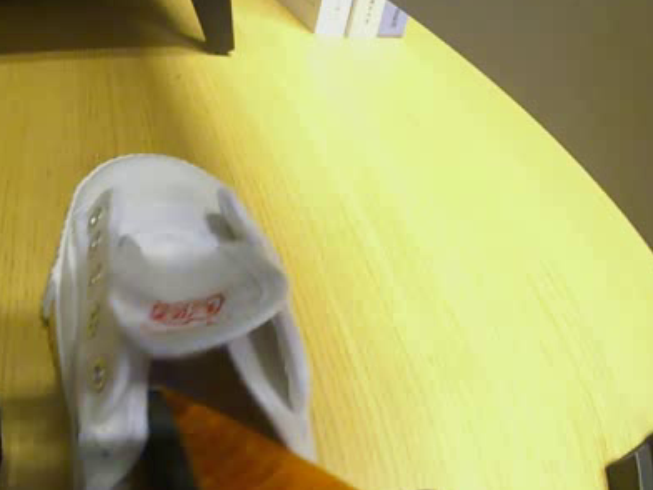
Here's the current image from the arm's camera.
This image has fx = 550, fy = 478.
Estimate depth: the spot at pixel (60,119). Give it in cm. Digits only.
24.0
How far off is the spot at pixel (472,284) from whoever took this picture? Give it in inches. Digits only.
9.4
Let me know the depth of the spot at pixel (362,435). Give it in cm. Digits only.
17.7
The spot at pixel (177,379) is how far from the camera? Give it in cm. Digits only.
15.4
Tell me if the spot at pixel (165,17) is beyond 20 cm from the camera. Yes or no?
yes
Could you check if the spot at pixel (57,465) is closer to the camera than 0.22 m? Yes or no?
yes
